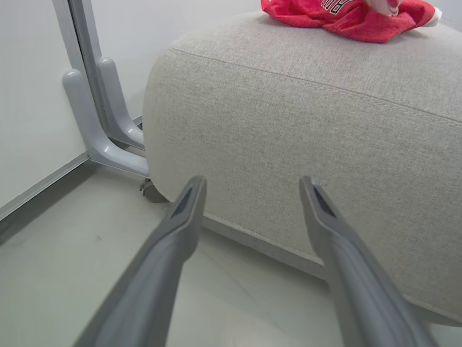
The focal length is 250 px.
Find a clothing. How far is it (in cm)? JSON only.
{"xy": [336, 10], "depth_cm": 28.4}
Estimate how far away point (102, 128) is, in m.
0.523
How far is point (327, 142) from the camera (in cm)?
23.6
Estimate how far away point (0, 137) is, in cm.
35.0
